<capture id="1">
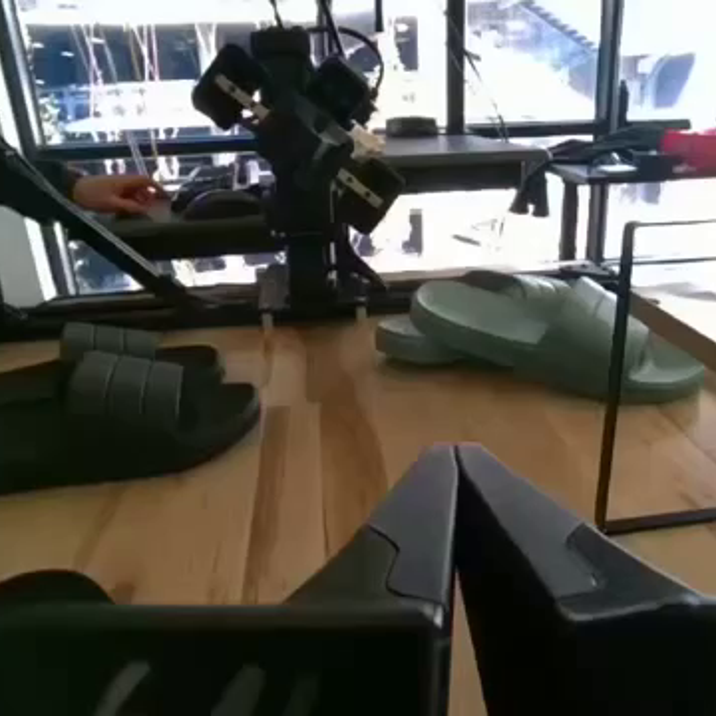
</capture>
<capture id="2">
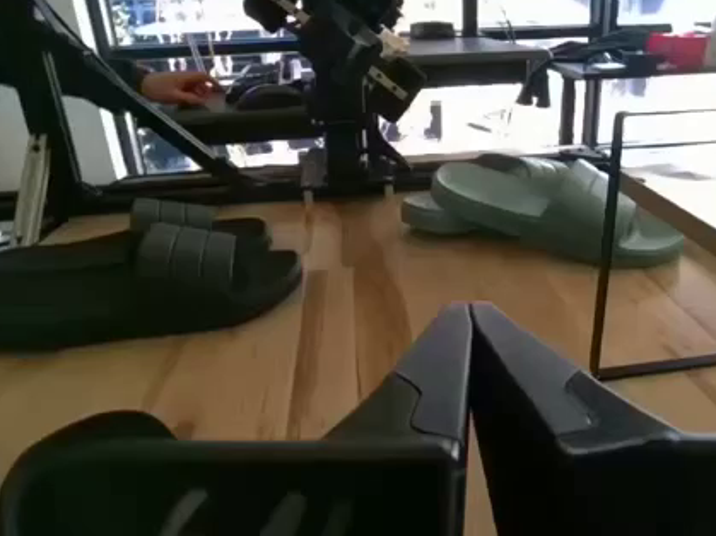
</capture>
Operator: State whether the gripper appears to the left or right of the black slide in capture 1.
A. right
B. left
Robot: A. right
